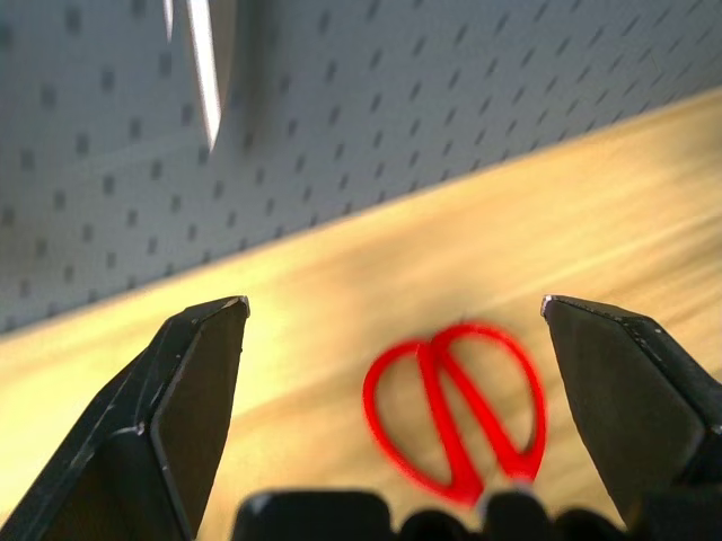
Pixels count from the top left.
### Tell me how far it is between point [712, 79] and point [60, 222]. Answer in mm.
I'd say 461 mm.

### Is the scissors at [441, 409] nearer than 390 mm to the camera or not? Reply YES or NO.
YES.

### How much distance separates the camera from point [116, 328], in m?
Somewhere near 0.281 m.

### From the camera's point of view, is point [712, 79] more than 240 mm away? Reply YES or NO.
YES.

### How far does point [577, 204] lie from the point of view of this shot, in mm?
The depth is 297 mm.

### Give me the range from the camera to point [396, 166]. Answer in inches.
It's roughly 11.4 in from the lens.

